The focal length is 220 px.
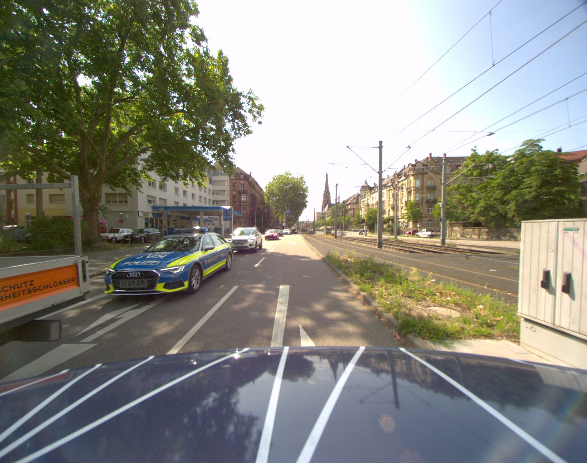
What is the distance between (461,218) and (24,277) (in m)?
41.9

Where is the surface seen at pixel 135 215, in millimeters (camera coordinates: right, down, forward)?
(-23259, -2253, 32221)

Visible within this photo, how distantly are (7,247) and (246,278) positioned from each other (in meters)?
11.4

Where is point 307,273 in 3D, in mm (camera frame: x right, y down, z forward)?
(473, 1522, 8189)

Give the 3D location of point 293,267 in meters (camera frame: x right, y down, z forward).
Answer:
(-0.03, 1.52, 9.50)

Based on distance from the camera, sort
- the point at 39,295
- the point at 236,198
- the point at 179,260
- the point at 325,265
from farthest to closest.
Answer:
1. the point at 236,198
2. the point at 325,265
3. the point at 179,260
4. the point at 39,295

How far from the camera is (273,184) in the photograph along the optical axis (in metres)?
70.7

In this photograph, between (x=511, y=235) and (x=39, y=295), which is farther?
(x=511, y=235)

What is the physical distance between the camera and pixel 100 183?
15.1m

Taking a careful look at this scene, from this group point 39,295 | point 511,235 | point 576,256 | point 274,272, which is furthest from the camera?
point 511,235

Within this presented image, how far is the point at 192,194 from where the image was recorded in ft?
164

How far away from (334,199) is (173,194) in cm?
3050

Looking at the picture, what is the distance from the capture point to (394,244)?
23.4 meters

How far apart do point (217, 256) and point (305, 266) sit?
384 centimetres

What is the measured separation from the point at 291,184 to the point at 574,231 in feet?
186

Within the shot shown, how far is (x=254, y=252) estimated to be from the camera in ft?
47.1

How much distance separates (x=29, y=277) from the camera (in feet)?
7.28

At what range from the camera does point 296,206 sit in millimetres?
71078

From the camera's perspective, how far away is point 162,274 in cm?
462

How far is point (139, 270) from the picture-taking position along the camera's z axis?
186 inches

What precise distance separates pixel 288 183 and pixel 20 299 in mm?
69445

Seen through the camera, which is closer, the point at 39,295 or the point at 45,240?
the point at 39,295

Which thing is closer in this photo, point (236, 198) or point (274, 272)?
point (274, 272)
